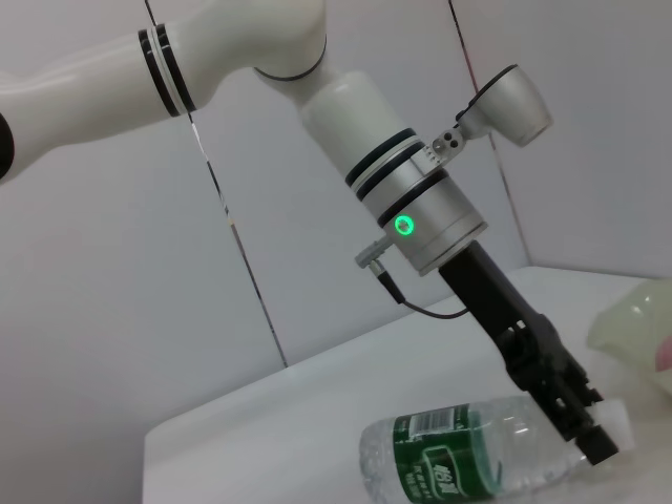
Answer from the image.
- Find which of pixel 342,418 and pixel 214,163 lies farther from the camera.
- pixel 214,163
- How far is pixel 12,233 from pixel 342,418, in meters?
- 0.480 meters
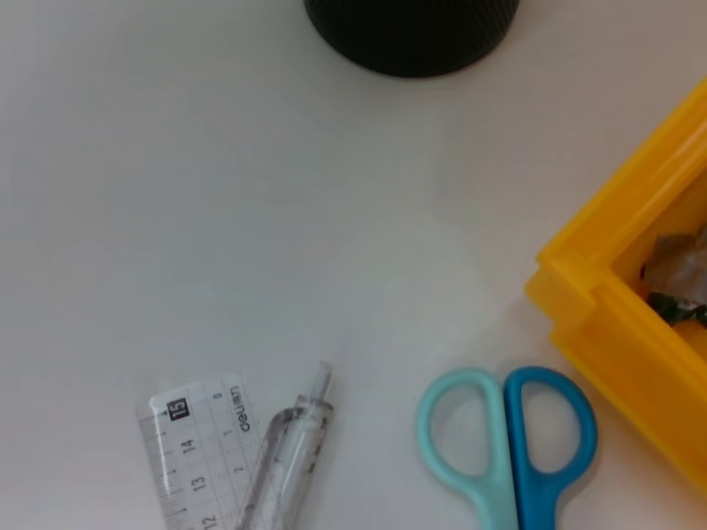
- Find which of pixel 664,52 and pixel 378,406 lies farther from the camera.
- pixel 664,52
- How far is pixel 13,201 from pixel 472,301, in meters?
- 0.149 meters
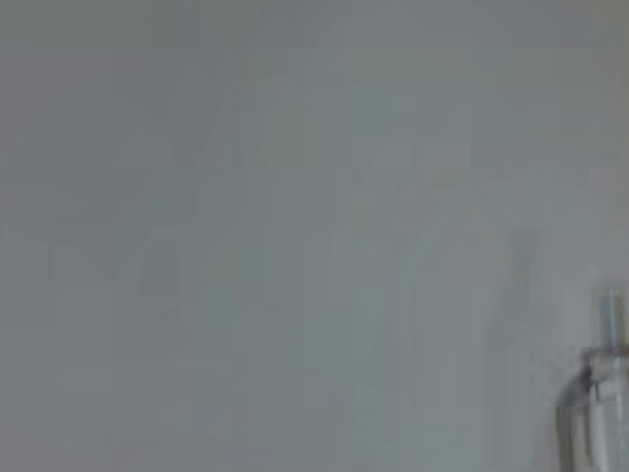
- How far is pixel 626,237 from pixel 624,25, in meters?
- 0.045 meters
